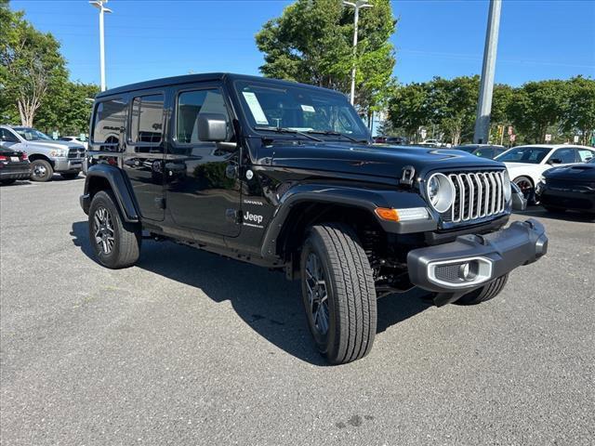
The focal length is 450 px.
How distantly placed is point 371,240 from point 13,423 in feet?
7.63

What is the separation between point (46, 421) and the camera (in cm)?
242

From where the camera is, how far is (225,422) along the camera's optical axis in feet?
7.88

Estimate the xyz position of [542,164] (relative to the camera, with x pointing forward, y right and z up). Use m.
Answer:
(10.54, 5.68, 1.35)

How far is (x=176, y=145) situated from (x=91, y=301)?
1618mm

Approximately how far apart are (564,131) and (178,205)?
44.4 m

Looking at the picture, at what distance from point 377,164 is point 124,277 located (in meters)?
3.28

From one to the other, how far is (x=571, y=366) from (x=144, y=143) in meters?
4.00

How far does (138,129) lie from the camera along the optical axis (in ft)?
15.1

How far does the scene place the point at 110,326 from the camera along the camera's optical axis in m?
3.61

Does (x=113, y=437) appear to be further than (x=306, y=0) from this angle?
No

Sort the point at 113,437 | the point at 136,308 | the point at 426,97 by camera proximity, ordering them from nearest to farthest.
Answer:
the point at 113,437 < the point at 136,308 < the point at 426,97

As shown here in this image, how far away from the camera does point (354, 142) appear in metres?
3.91

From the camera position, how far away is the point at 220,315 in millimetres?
3834

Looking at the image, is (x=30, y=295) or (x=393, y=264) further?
(x=30, y=295)

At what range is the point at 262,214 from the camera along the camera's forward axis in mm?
3350

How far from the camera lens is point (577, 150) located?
36.6 ft

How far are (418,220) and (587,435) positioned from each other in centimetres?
135

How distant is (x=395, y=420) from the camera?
2.41 meters

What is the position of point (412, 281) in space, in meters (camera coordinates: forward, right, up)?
(2.50, 0.63, -0.32)

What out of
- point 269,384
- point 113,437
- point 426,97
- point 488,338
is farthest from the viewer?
point 426,97

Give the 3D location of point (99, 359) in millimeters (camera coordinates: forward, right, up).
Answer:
(3084, -1340, -924)

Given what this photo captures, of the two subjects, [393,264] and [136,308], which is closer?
[393,264]
